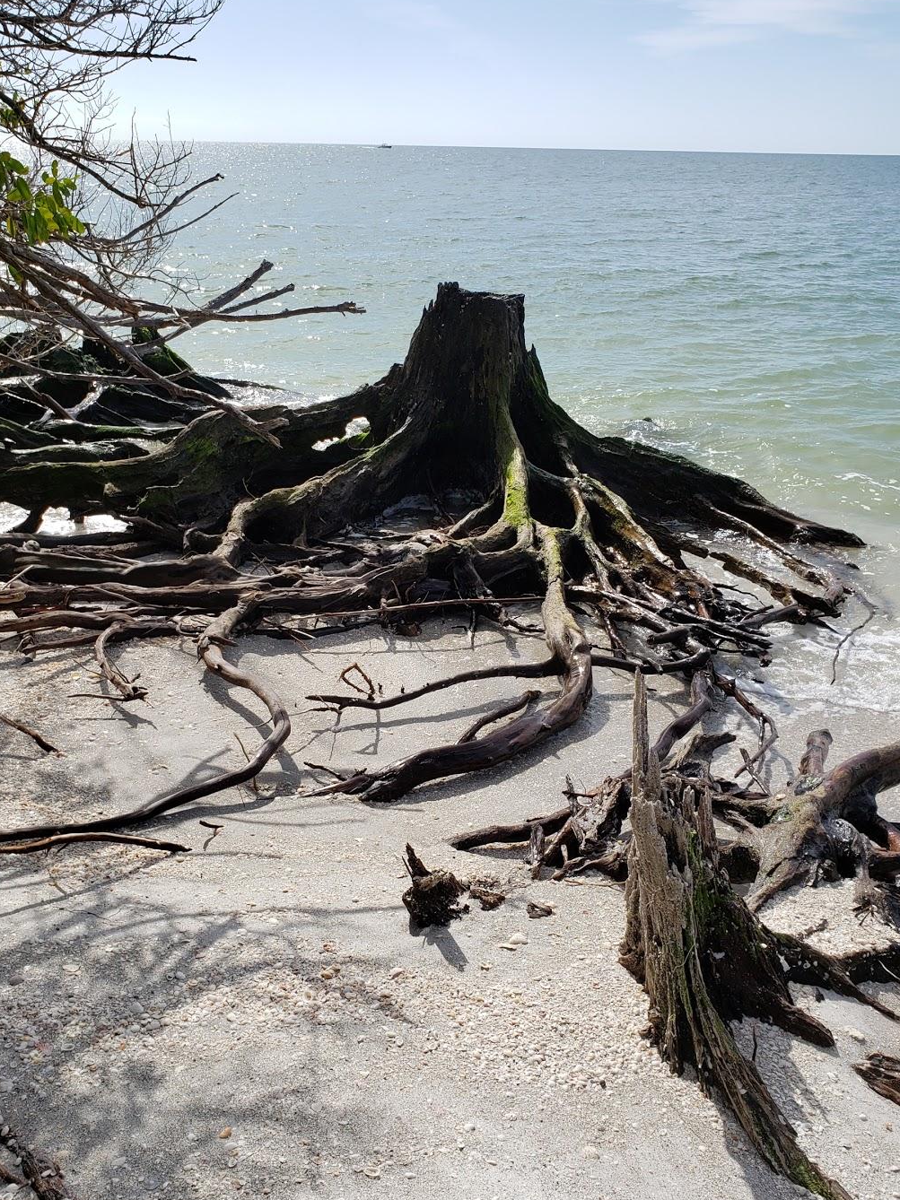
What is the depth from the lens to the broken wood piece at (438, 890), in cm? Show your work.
Edges: (411, 846), (412, 923)
Real span parallel to the image plane ~ 26.3 cm
Span in the image = sqrt((412 - 411)**2 + (923 - 846)**2) = 77 px
Focal length ~ 1070 px
Depth = focal length * real span / span in the image = 1070 * 26.3 / 77 = 365.5 cm
